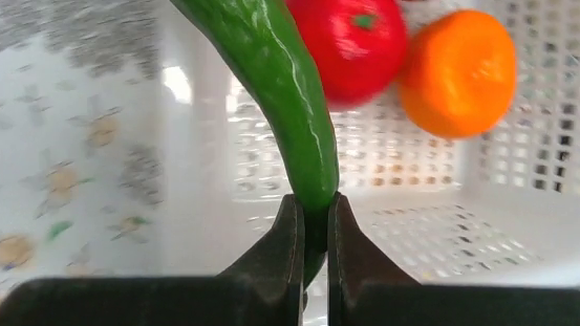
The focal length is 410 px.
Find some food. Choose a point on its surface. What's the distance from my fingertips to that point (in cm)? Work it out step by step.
Where the fingertips would meet: at (318, 206), depth ≈ 14.9 cm
Food: at (458, 80), depth ≈ 24.9 cm
Ahead = object depth - fingertip depth = 24.9 - 14.9 = 10.0 cm
Right of the fingertips ≈ 8.4 cm
Down from the fingertips ≈ -6.3 cm
Total distance = sqrt(ahead^2 + right^2 + down^2) = sqrt(10.0^2 + 8.4^2 + (-6.3)^2) = 14.5 cm
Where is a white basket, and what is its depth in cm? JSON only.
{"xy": [516, 205], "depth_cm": 29.2}
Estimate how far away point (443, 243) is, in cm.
24.9
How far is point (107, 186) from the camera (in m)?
0.230
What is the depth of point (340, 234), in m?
0.104
